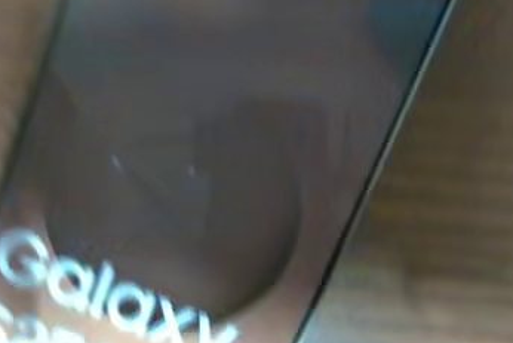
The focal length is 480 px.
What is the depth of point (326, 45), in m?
0.109
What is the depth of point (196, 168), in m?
0.114
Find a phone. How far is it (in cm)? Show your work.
Position in the image: (235, 61)
Edges: (38, 83), (353, 222)
Size in the image = √((353 - 38)² + (222 - 83)²) = 344 px
Physical size ≈ 8.1 cm
Depth = focal length · physical size / size in the image = 480 · 8.1 / 344 = 11.3 cm
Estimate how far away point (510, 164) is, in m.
0.114
